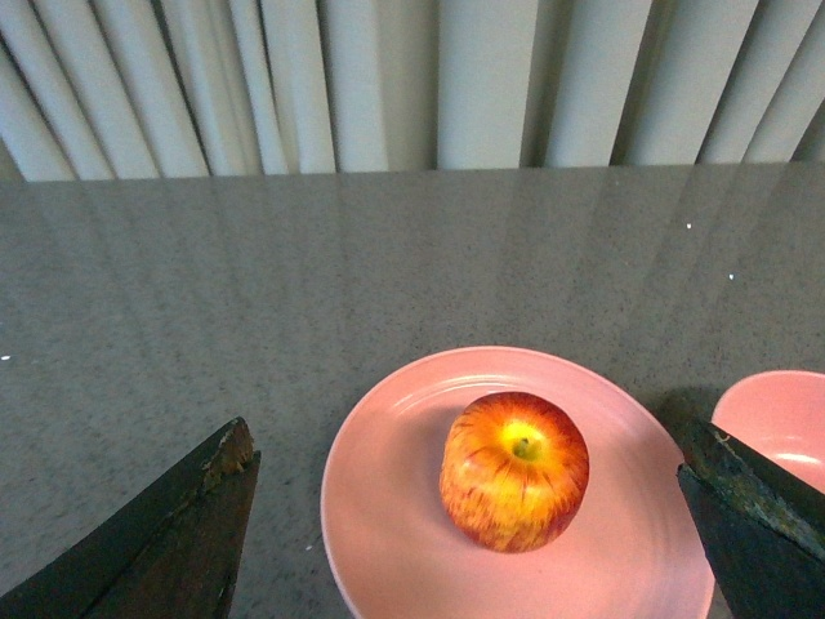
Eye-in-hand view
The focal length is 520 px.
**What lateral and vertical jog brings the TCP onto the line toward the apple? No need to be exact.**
right 0.04 metres, down 0.10 metres

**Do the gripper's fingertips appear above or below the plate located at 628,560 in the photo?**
above

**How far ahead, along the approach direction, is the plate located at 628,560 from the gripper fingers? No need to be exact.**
about 0.08 metres

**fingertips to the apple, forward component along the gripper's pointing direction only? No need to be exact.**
about 0.09 metres

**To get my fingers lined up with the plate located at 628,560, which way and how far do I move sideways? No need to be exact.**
right 0.10 metres

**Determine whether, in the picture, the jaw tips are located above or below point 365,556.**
above

